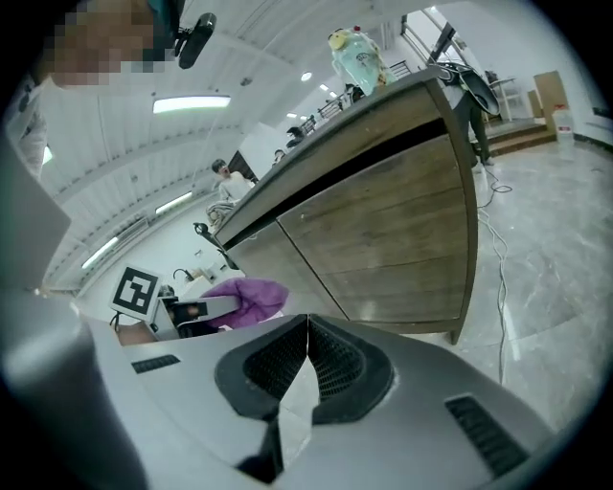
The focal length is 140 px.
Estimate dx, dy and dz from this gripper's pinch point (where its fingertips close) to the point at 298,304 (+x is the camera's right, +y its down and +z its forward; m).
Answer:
(-0.030, 0.204, 0.481)

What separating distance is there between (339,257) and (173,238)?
5.438 m

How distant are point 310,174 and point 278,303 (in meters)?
0.240

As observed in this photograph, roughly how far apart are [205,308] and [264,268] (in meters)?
0.350

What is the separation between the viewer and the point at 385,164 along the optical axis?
0.184 metres

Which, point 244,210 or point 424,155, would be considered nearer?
point 424,155

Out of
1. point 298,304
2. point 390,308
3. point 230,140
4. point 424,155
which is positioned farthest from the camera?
point 230,140

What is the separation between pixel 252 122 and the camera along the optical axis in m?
2.665

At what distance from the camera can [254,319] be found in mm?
238

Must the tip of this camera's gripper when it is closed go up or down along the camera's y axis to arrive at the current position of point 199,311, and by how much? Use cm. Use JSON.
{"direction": "down", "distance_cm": 4.2}

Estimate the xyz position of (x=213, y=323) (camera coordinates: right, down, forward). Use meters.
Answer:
(-0.157, 0.133, 0.199)

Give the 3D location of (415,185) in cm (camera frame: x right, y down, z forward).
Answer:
(16.4, -9.0, 18.0)

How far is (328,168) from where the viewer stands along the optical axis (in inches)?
8.80

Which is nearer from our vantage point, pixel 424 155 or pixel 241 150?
pixel 424 155

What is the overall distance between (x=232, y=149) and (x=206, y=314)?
4.629 meters

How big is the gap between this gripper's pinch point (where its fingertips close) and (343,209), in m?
0.208

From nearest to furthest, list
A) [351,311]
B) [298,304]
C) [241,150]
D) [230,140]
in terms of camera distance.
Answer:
[351,311] < [298,304] < [230,140] < [241,150]

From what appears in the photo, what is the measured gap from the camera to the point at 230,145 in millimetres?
3153

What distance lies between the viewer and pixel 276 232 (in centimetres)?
37.7

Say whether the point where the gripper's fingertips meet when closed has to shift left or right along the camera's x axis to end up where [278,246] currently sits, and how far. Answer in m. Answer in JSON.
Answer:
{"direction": "left", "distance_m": 0.076}

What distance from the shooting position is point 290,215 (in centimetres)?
32.6

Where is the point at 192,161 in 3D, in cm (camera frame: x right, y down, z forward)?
(-281.3, -204.3, 269.5)

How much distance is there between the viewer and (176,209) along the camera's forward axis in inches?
145.00

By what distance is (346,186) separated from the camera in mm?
232

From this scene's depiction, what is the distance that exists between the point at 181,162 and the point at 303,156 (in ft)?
13.174

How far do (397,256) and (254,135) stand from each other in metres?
4.072

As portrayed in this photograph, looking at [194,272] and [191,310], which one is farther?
[194,272]
